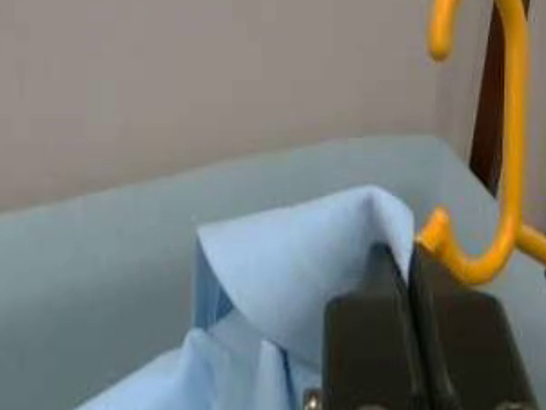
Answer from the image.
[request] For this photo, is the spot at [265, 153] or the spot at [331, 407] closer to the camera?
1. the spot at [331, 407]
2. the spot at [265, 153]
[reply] 1. the spot at [331, 407]
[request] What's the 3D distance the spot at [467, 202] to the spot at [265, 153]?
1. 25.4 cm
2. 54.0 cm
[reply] 1. 25.4 cm
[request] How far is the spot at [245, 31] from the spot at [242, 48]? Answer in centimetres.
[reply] 1.4 cm.
